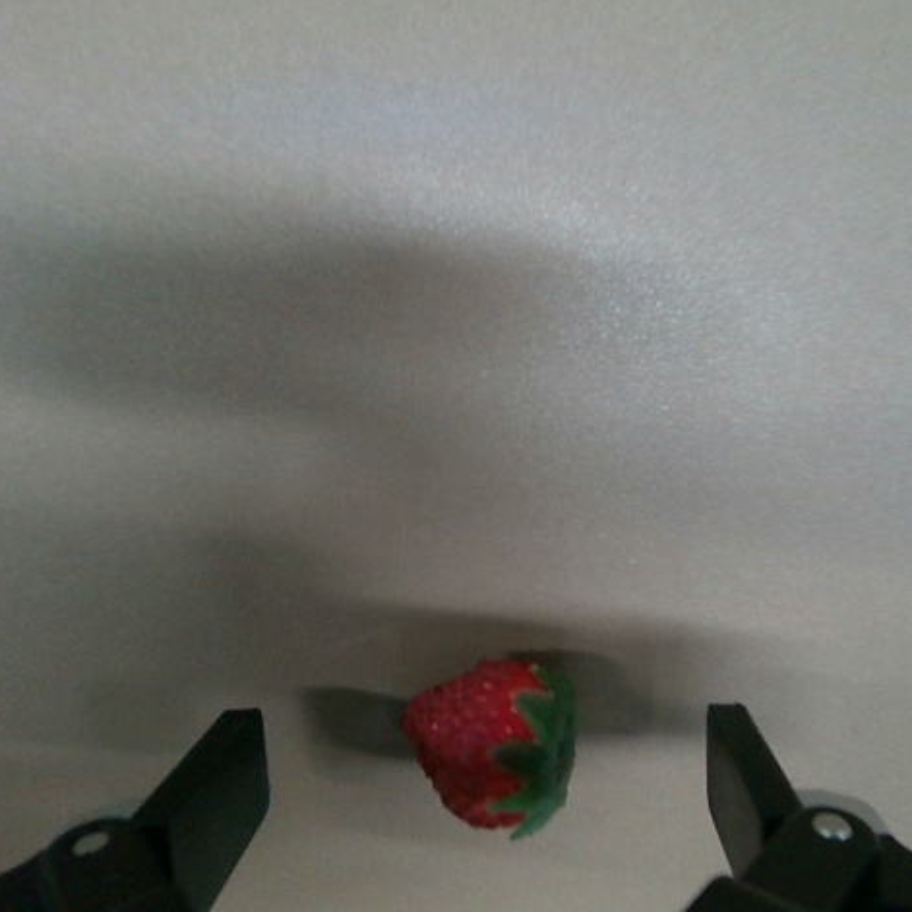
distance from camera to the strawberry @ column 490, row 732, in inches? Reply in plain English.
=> The strawberry @ column 490, row 732 has a depth from the camera of 5.6 in.
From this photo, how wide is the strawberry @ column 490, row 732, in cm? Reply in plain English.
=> Width-wise, the strawberry @ column 490, row 732 comes in at 3.1 cm.
